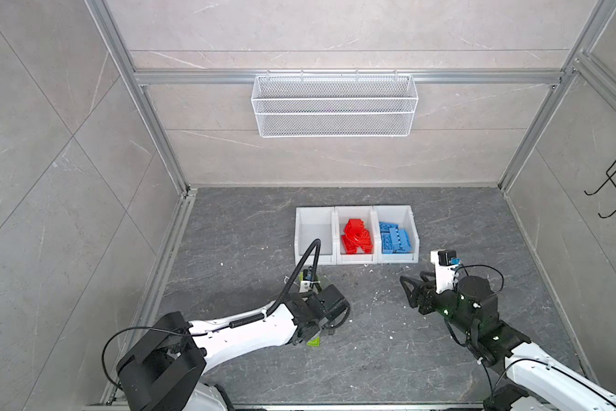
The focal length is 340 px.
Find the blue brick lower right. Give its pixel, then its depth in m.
(395, 240), 1.013 m
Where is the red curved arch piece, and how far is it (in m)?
(355, 236), 1.012 m
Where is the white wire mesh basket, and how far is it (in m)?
(282, 109), 0.903 m
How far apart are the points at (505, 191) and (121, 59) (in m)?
1.307
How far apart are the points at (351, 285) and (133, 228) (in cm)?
65.3
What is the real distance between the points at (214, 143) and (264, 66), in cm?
32.6
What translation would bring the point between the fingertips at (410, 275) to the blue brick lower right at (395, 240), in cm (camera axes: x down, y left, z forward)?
-7.3, 0.0, 18.3
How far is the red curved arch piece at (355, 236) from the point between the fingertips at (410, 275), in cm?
23.5
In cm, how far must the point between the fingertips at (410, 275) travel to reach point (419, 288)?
9.9
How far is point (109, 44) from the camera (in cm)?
84.9
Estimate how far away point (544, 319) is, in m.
0.917
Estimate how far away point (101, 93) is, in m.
0.831
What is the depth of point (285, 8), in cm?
81.3
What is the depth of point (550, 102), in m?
0.991
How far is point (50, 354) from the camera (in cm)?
68.9
